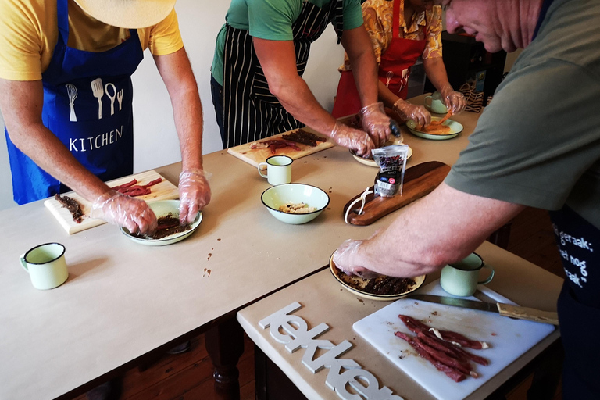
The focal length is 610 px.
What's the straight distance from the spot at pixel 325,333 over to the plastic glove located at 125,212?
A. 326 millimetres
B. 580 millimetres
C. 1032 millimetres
B
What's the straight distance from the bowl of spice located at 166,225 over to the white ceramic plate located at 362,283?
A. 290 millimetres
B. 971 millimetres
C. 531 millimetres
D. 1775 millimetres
C
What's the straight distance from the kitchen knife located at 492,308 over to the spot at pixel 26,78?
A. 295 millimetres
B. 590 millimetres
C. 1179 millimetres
C
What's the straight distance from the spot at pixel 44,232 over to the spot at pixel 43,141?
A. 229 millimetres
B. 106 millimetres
A
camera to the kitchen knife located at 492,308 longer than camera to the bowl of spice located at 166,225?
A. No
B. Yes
A
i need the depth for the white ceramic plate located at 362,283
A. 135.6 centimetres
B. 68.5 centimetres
A
